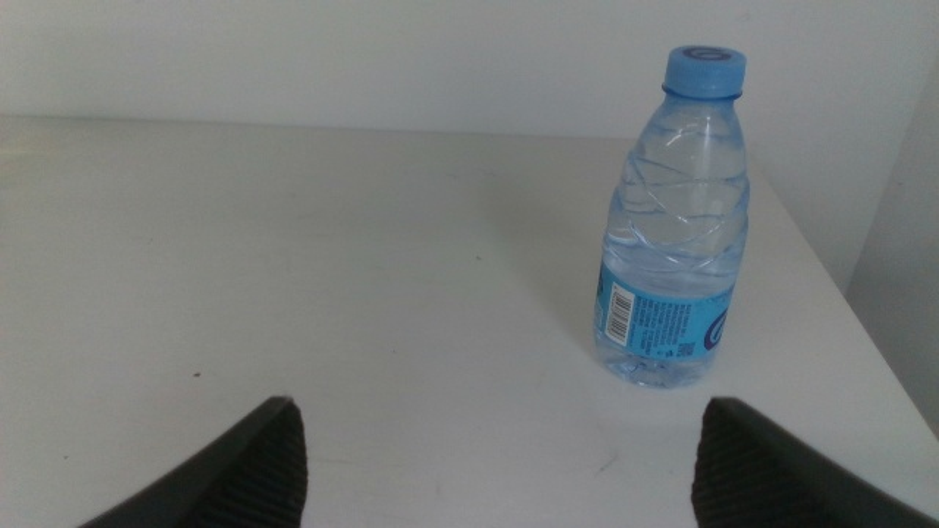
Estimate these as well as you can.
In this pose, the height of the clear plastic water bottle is 16.5cm.
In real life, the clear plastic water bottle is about 16.3cm long.
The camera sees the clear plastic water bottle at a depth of 29.7cm.
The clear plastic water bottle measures 6.2cm across.
